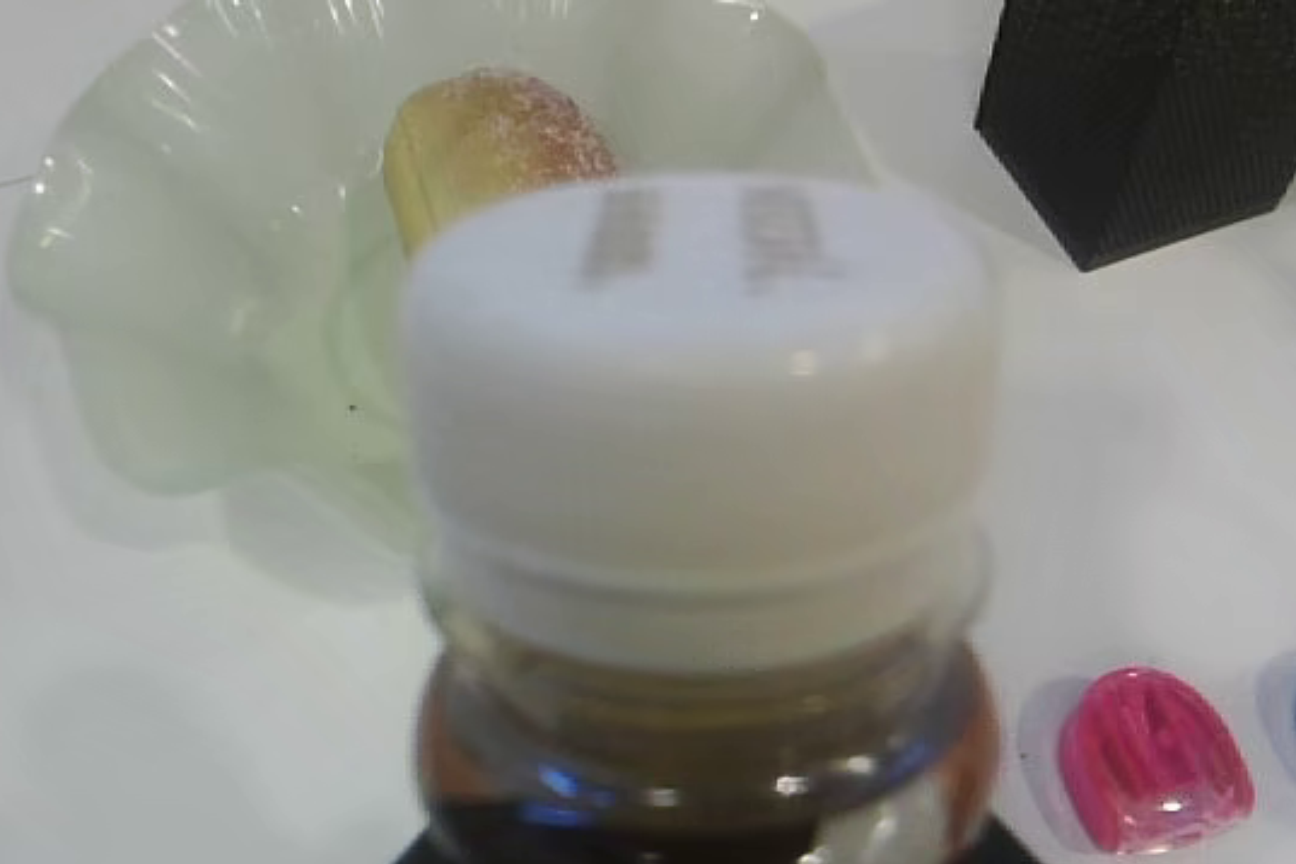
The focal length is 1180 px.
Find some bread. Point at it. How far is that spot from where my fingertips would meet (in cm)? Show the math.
Where the fingertips would meet: pixel (716, 853), depth ≈ 12.0 cm
Bread: pixel (491, 133), depth ≈ 30.8 cm
Ahead = object depth - fingertip depth = 30.8 - 12.0 = 18.8 cm
Right of the fingertips ≈ -5.5 cm
Down from the fingertips ≈ -13.7 cm
Straight-line distance = sqrt(ahead^2 + right^2 + down^2) = sqrt(18.8^2 + (-5.5)^2 + (-13.7)^2) = 23.9 cm
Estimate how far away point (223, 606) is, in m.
0.309
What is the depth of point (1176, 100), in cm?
31.9
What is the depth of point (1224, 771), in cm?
27.3
